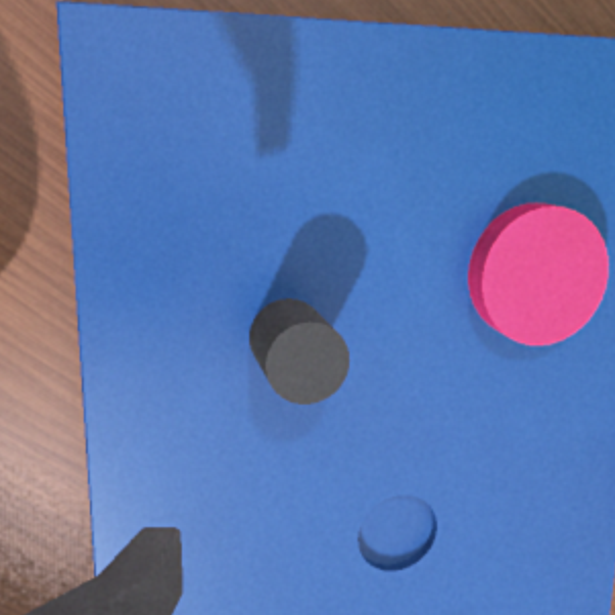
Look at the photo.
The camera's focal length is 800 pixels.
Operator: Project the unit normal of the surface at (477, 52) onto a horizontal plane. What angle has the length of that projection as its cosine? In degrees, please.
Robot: 90°.
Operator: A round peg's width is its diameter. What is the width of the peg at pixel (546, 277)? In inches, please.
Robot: 1.5 inches.
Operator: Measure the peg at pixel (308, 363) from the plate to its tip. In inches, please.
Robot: 1.0 inches.
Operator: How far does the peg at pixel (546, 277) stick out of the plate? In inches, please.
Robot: 0.4 inches.
